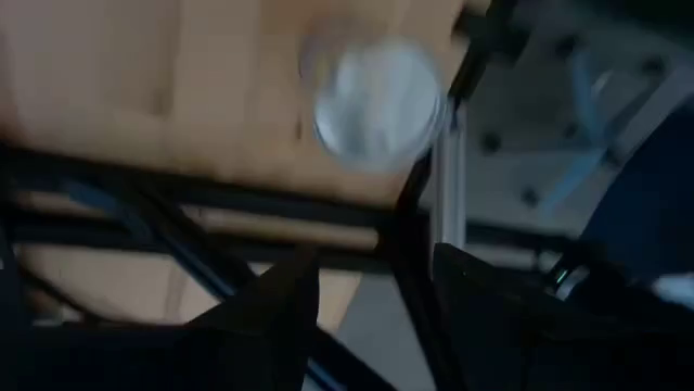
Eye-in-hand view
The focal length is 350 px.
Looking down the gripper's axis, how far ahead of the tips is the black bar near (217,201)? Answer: About 182mm, forward only.
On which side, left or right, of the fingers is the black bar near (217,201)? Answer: Looks like left.
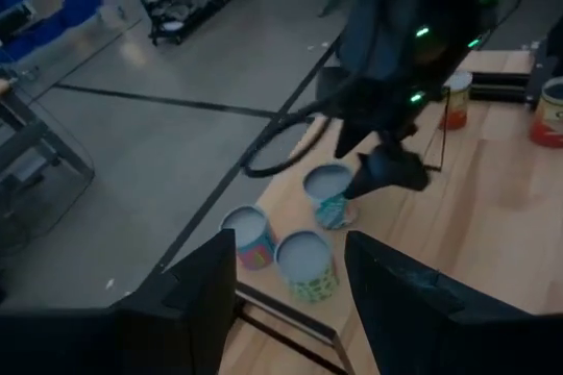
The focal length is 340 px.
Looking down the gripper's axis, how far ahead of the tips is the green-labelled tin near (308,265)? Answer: About 220mm, forward only.
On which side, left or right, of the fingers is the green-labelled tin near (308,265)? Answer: Looks like right.
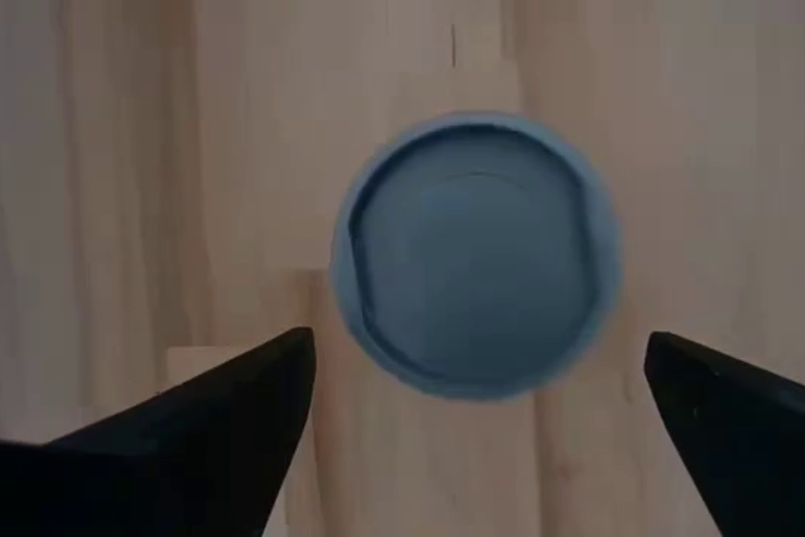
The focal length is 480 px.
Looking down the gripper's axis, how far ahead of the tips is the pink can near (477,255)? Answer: About 8mm, forward only.
